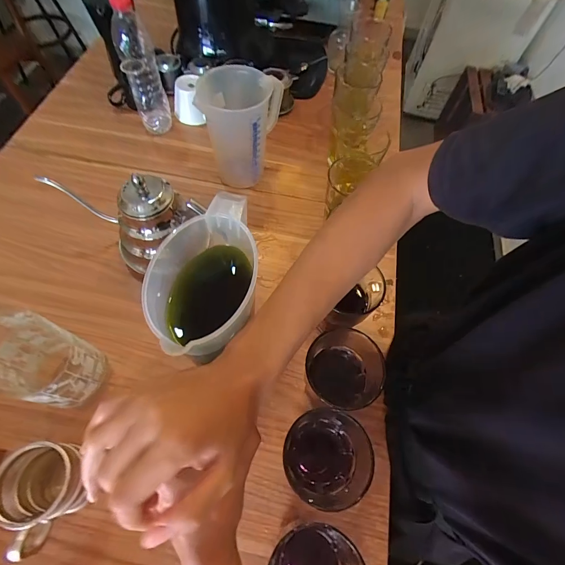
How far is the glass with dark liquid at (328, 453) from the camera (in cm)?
38.3
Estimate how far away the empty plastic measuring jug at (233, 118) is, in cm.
56.7
